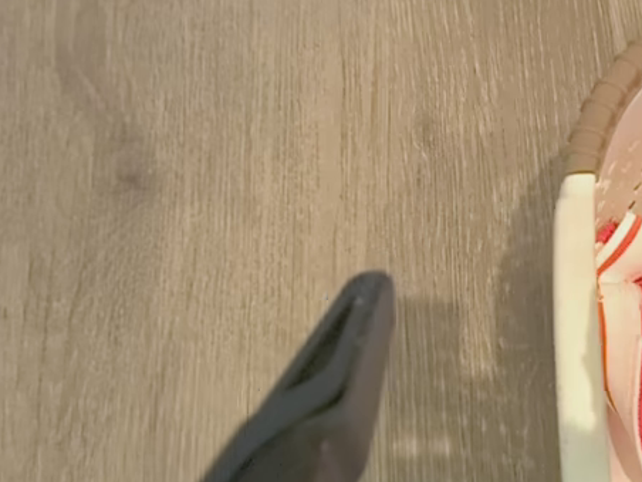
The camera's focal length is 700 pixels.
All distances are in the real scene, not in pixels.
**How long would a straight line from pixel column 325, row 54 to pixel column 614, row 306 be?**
It's about 198 millimeters.

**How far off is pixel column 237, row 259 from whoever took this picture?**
Close to 345 millimeters.

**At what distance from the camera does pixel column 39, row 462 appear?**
342 millimeters from the camera.

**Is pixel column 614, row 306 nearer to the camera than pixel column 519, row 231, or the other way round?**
It's pixel column 614, row 306.

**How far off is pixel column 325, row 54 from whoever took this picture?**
Approximately 363 millimeters.

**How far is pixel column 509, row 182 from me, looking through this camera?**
Estimated at 327 millimeters.

